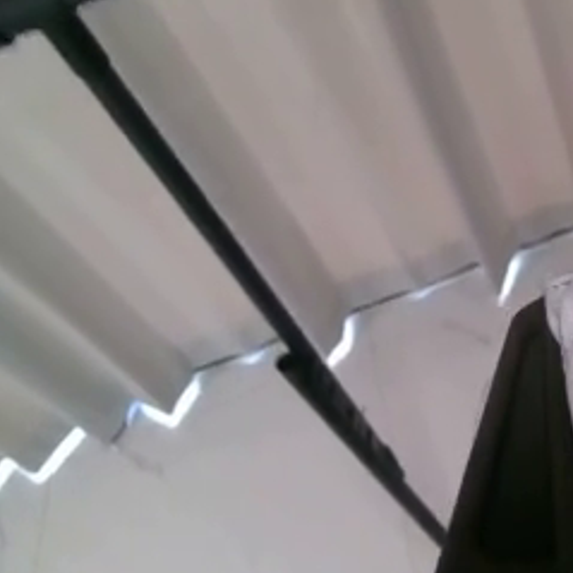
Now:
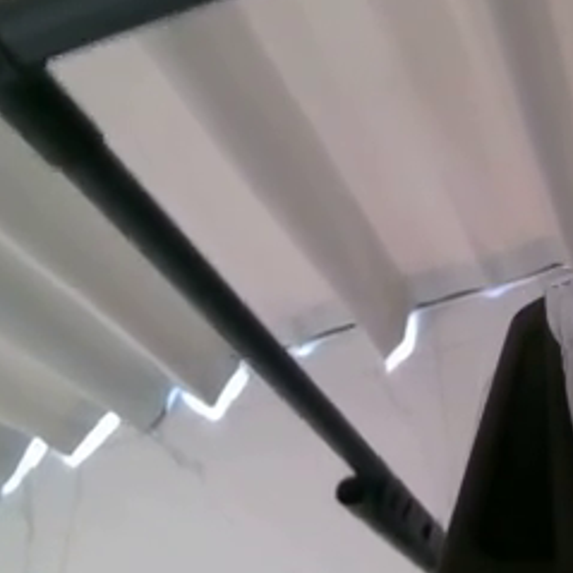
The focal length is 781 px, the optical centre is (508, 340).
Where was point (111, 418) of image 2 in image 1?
[77, 432]
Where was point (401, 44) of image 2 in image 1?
[319, 73]
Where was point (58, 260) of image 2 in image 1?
[28, 277]
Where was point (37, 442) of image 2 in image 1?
[5, 461]
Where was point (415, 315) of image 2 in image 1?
[351, 319]
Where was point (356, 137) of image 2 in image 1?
[286, 156]
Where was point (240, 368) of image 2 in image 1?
[195, 377]
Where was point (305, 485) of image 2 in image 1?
[259, 473]
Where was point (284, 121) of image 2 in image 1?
[223, 143]
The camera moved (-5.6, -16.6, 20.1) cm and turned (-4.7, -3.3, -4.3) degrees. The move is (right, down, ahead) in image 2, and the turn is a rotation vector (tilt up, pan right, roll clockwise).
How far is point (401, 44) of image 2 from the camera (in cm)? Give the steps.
In image 1: (319, 73)
Lens distortion: small
Corrected for the turn = (319, 73) rotated by (4.7, 3.3, 4.3) degrees = (384, -9)
Shift in y = -9 - 44 = -53 px
Pixels from centre = -9 - 340 = -349 px
Depth = (focal length * move down - pixels from centre * move ahead) / shift = (781 * (-16.6) - (-349) * 20.1) / (-53) = (-12964.6 - (-7014.9)) / (-53) = -5949.7 / (-53) = 112.3 cm
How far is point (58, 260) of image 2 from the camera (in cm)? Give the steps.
In image 1: (28, 277)
Lens distortion: too large to triangulate
Depth by eye ≈ 125.7 cm
